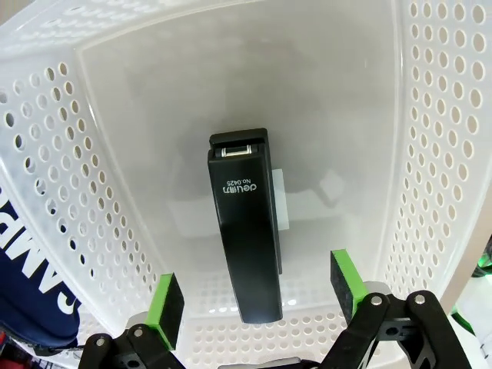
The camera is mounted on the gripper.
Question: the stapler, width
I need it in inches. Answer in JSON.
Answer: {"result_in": 1.1}

